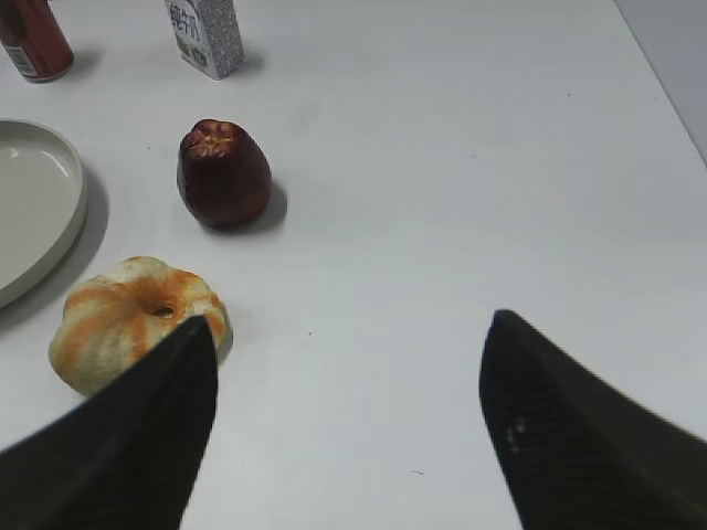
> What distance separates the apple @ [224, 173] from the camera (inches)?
15.1in.
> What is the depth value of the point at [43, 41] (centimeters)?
53.3cm.
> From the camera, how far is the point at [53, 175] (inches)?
18.3in.
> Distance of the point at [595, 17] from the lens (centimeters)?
58.6cm.
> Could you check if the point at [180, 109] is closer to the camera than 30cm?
No.
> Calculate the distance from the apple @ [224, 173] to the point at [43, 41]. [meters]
0.298m.
